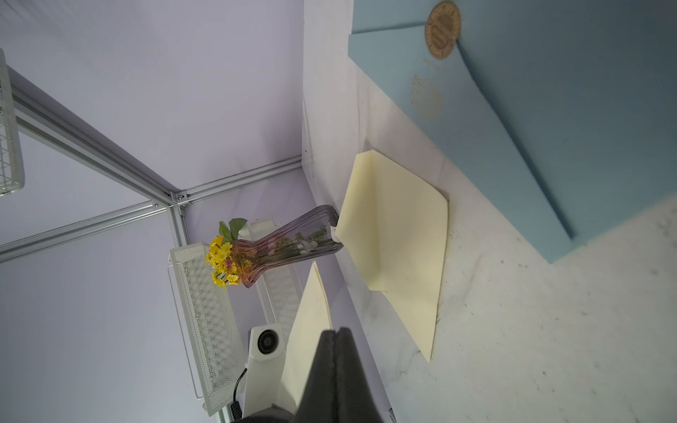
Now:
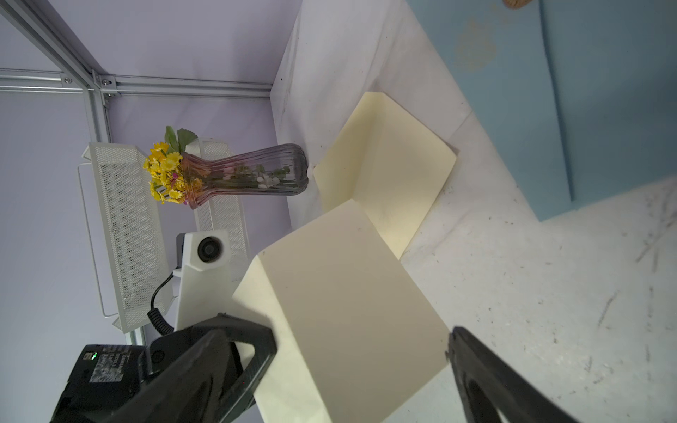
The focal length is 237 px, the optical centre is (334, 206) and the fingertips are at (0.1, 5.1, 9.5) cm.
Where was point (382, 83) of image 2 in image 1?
[371, 140]
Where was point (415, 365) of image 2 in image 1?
out of view
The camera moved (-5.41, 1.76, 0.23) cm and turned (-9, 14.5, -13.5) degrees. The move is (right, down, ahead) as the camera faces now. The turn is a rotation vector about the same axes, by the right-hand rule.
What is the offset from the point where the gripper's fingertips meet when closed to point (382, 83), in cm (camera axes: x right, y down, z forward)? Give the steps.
Same point in image 1: (371, 140)
Lens distortion: small
Without the rotation = (371, 140) rotated by (9, -14.5, 13.5) degrees = (331, 103)
Disparity in x = 331 - 382 = -51 px
Pixels from centre = 331 - 334 = -3 px
Depth = (focal length × move right - pixels from centre × move ahead) / disparity = (237 × (-5.41) - (-3) × 0.23) / (-51) = (-1282.17 - (-0.69)) / (-51) = -1281.48 / (-51) = 25.1 cm
Right of the camera ≈ 5.1 cm
Down from the camera ≈ -12.2 cm
From the fingertips = (right, down, depth) - fingertips = (5.1, -12.2, 25.1) - (0.1, 5.1, 9.5) = (5.0, -17.3, 15.6) cm
Between the fingers? no
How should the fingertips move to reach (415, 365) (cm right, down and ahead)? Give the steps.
Same point in image 1: out of view, so can't triangulate
Depth by eye ≈ 11.9 cm
Right of the camera ≈ 4.1 cm
Down from the camera ≈ 7.5 cm
From the fingertips = (right, down, depth) - fingertips = (4.1, 7.5, 11.9) - (0.1, 5.1, 9.5) = (4.0, 2.4, 2.4) cm
Between the fingers? no
